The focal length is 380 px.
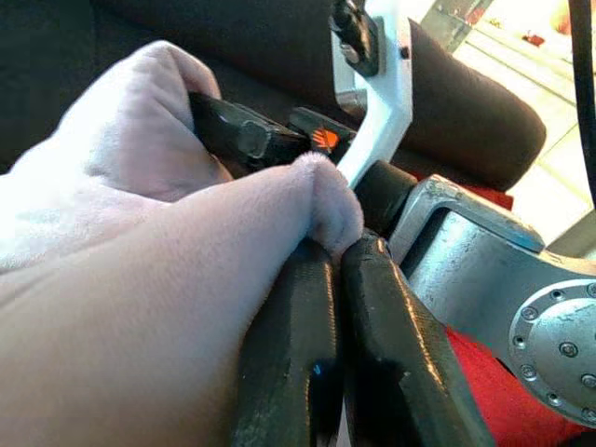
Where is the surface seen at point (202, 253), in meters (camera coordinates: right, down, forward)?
(-0.017, 0.005, 0.068)

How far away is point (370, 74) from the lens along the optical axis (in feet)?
0.501

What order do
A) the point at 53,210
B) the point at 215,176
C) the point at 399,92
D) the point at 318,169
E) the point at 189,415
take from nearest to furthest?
the point at 189,415, the point at 318,169, the point at 53,210, the point at 399,92, the point at 215,176

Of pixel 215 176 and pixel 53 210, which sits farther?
pixel 215 176

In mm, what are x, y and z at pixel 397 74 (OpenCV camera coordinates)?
(40, -60, 151)

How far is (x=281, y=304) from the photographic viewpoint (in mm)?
65

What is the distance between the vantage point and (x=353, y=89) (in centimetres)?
17.1

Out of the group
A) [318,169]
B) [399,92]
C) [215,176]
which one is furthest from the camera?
[215,176]

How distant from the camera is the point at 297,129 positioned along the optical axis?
0.188m

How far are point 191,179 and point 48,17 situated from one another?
392 mm

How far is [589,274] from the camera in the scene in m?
0.146

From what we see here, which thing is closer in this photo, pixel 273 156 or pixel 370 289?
pixel 370 289

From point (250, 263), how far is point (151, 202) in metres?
0.058

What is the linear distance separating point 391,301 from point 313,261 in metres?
0.018

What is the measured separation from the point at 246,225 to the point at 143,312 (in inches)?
0.94

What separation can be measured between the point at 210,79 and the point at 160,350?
181 millimetres

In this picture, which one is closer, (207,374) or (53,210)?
(207,374)

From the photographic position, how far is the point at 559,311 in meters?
0.150

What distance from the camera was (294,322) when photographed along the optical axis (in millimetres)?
61

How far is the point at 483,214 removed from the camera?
0.509 ft

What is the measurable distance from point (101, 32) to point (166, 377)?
516 mm

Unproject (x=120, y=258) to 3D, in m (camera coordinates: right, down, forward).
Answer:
(-0.033, 0.006, 0.069)

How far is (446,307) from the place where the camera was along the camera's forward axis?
0.167 metres
